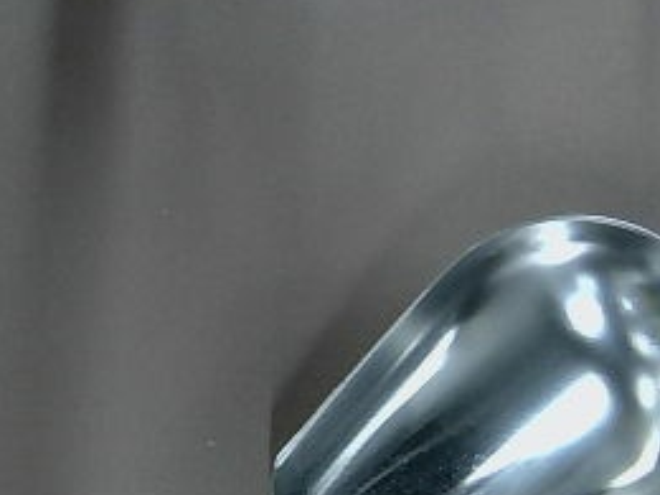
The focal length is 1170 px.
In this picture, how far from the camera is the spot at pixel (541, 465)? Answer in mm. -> Around 371mm
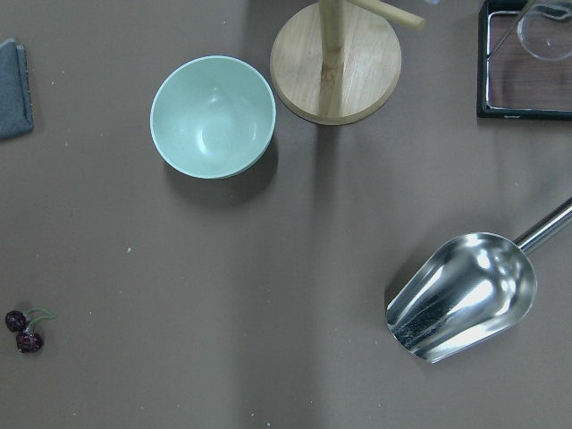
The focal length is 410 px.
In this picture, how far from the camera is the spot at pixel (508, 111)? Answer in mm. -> Around 444mm
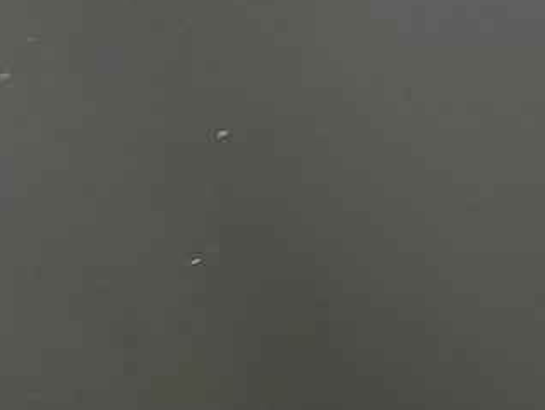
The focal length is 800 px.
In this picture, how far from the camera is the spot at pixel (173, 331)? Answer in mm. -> Around 372mm
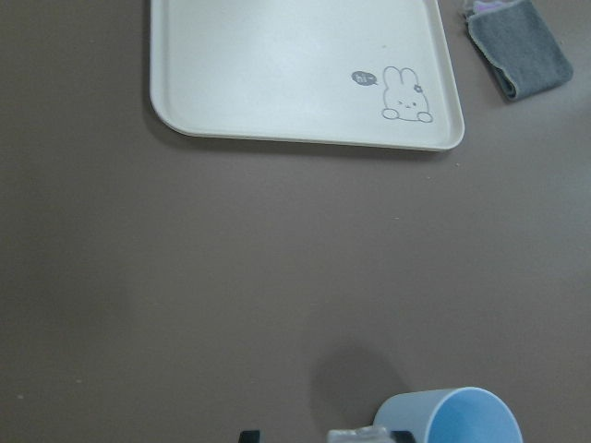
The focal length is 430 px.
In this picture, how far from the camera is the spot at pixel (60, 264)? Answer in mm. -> Around 292mm
